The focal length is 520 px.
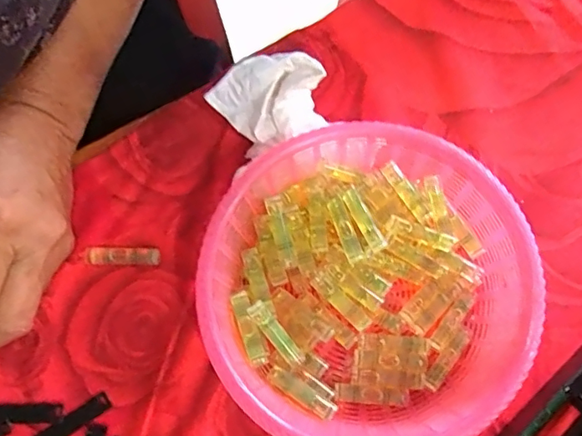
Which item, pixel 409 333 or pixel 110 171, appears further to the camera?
pixel 110 171

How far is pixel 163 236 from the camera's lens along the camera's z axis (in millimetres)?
321

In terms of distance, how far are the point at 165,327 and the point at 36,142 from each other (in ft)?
0.408

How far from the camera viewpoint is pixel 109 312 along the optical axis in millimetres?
308

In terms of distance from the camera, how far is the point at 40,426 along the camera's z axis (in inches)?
11.35

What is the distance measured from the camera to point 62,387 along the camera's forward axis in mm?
295

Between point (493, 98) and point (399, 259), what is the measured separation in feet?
0.443

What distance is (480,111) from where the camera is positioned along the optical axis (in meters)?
0.331

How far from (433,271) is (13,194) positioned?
22.1cm

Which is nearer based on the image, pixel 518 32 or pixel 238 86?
pixel 238 86

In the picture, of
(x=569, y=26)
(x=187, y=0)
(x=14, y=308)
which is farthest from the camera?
(x=187, y=0)

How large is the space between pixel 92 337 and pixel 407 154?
20.8 centimetres

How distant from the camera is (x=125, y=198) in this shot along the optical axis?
328 mm

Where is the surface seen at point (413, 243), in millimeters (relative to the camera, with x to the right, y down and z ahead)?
(70, 15, 289)

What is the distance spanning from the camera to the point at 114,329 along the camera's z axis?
12.00 inches

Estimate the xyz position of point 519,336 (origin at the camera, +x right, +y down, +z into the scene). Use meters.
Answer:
(0.115, 0.059, 0.250)

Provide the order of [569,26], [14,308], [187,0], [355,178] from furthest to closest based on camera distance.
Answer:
1. [187,0]
2. [569,26]
3. [355,178]
4. [14,308]

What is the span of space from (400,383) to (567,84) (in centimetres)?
22.4

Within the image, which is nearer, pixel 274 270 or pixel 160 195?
pixel 274 270

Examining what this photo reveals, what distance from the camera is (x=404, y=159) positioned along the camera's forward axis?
295mm

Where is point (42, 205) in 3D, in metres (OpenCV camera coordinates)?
(-0.127, -0.006, 0.277)

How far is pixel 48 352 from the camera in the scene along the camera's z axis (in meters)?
0.301

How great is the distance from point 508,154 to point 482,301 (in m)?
0.098
